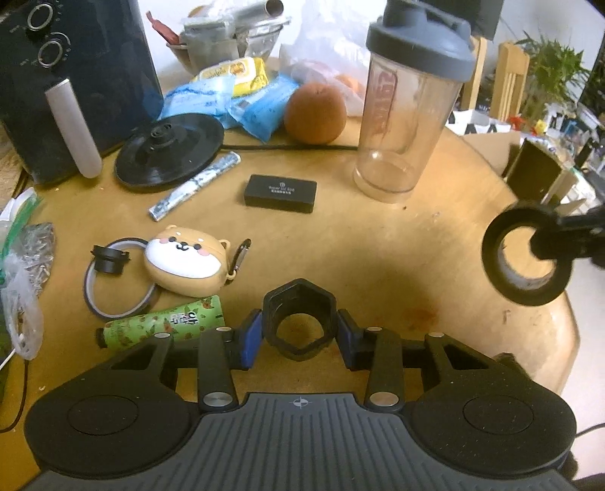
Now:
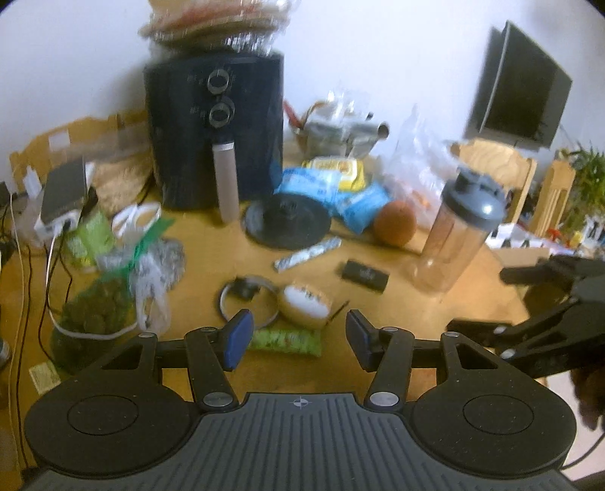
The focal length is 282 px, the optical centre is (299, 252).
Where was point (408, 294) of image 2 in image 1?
[353, 206]
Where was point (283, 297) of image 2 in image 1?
[148, 262]
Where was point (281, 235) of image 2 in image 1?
[157, 170]
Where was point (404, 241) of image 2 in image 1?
[331, 135]
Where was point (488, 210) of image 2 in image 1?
[451, 47]
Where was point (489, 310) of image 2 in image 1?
[475, 209]
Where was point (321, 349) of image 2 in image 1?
[228, 324]
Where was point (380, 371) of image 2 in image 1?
on the gripper
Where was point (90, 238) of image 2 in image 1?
out of view
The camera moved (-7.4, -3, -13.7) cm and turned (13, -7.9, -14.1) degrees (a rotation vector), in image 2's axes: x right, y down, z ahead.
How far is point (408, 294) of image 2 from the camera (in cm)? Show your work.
Same point in image 1: (353, 206)
Lens distortion: too large to triangulate
Depth ≈ 41.0 cm
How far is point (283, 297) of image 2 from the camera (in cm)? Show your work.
Same point in image 1: (148, 262)
Lens distortion: too large to triangulate
Depth ≈ 34.1 cm
